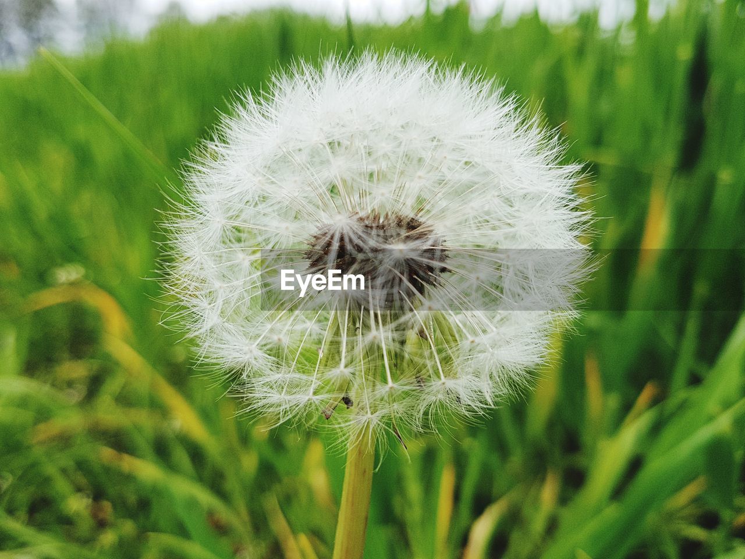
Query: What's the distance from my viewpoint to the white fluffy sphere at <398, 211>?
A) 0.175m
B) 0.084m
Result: B
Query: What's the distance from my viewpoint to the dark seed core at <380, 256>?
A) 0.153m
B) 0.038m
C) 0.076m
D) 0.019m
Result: C
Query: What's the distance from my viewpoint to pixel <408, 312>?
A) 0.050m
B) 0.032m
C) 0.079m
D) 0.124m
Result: C
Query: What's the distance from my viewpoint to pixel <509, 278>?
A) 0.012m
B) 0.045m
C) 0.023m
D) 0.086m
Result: D
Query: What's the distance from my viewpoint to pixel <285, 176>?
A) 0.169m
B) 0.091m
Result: B
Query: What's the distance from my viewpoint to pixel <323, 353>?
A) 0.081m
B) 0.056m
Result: A
